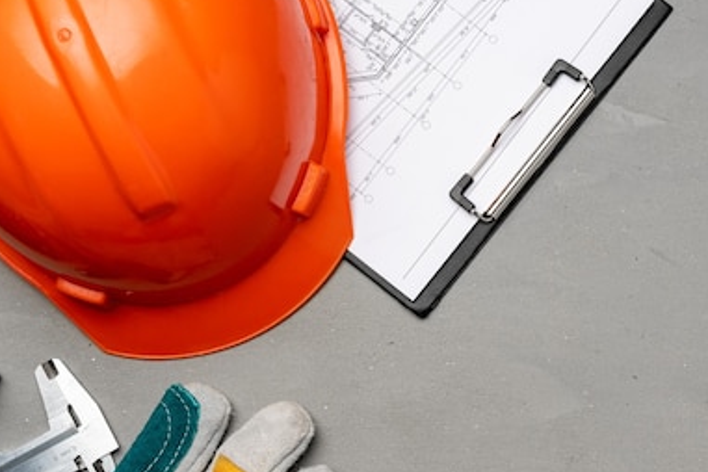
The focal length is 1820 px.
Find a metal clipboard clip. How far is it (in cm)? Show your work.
Location: (536, 153)
Edge pixels: (469, 212), (582, 73)
Apparent span = √((582 - 469)² + (212 - 73)²) = 179 px
Real span ≈ 10.2 cm
Depth = focal length · real span / apparent span = 1820 · 10.2 / 179 = 103.7 cm
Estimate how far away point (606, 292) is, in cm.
103.9
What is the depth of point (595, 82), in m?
1.04
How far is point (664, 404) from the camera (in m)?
1.04
